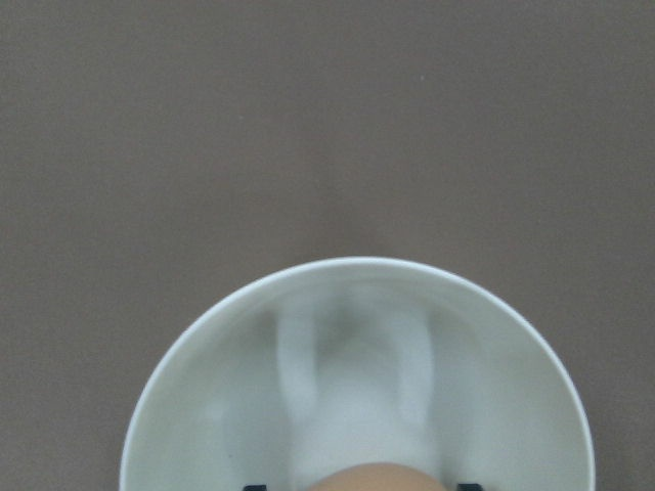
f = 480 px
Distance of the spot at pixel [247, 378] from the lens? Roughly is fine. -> Estimated at 162 mm.
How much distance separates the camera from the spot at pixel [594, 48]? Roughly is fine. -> Depth: 161 mm.
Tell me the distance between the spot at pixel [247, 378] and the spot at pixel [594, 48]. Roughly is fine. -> Somewhere around 163 mm.
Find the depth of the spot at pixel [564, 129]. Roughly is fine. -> Approximately 162 mm.
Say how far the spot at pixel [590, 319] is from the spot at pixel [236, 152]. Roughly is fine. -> Somewhere around 135 mm.
